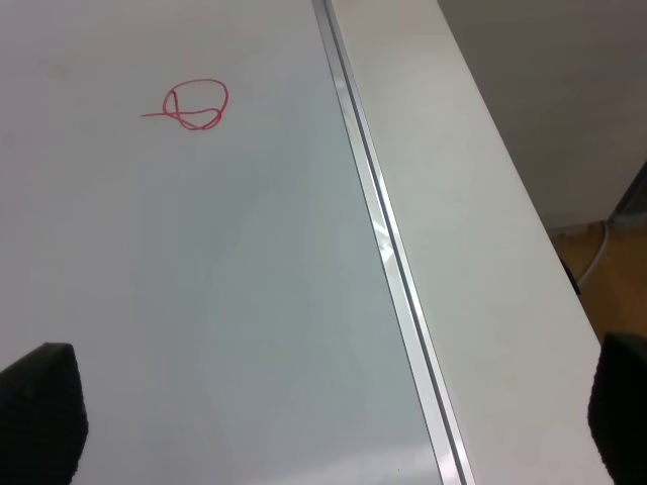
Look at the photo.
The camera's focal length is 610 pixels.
Suppose the gripper slides to the right. Is it moving toward the notes at pixel [195, 105]?
No.

In the wrist camera image, which vertical direction is the notes at pixel [195, 105] from the whiteboard at pixel [201, 304]? Reply with down or up.
up

From the camera's view, is my hand to the right of the whiteboard at pixel [201, 304]?
Yes.

